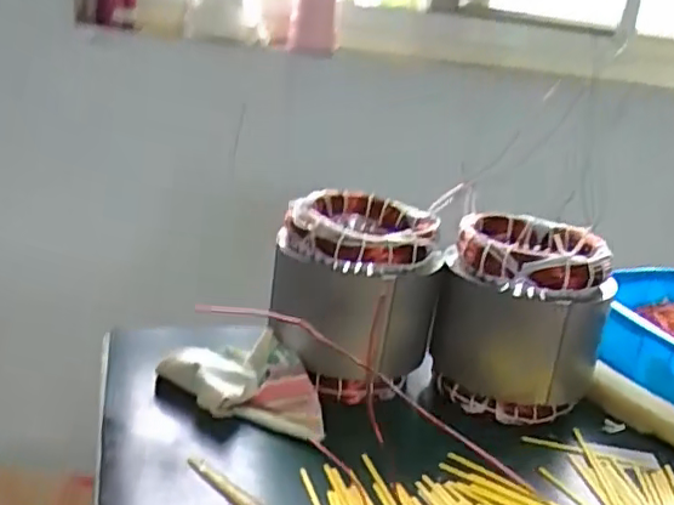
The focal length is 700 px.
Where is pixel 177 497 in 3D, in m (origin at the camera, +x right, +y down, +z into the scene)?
(-0.113, 0.174, 0.498)

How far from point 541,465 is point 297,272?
0.265 m

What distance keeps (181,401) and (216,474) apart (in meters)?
0.104

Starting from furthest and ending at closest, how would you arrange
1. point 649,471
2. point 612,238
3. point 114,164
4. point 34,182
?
1. point 612,238
2. point 34,182
3. point 114,164
4. point 649,471

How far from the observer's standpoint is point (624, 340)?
2.261 ft

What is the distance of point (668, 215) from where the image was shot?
1585 millimetres

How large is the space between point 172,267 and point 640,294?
92.9 cm

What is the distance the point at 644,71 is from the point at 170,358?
3.469 ft

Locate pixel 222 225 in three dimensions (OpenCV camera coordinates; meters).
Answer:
(-0.217, -0.052, 1.324)

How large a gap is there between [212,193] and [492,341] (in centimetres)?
75.4

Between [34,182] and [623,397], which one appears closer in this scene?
[623,397]

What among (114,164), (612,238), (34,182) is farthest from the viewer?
(612,238)

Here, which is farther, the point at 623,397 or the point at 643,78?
the point at 643,78

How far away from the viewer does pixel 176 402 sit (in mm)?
604

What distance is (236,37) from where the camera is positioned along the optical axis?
1062 millimetres

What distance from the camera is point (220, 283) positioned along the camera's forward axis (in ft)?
4.769

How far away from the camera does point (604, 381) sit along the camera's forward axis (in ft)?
2.182

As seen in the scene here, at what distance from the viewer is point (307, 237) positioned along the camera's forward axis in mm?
607

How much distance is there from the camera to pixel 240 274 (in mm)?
1473

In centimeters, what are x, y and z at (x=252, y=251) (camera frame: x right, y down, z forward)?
(-17.2, -0.1, 142.7)

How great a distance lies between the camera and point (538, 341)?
0.607m

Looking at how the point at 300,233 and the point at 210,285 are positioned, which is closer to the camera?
the point at 300,233

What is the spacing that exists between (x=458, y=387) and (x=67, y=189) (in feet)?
3.185
